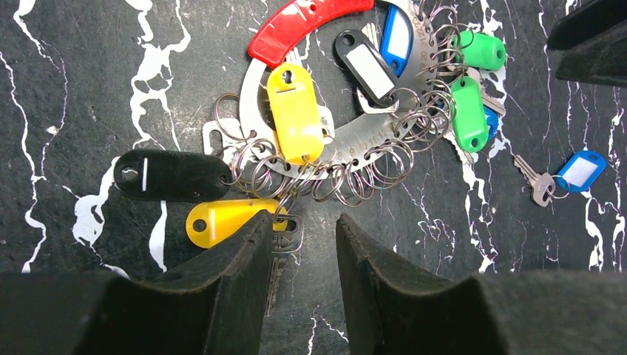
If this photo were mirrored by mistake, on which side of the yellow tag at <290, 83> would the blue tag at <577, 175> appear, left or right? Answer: Left
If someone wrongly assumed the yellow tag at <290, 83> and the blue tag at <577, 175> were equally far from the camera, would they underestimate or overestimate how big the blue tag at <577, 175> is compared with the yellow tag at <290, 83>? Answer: Underestimate
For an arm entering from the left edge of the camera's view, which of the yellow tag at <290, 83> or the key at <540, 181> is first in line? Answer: The yellow tag
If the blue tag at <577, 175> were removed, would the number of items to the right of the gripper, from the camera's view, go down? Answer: Yes
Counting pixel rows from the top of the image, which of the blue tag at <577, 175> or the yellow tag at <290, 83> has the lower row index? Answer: The yellow tag
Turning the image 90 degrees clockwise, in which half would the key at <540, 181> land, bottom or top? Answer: Bottom
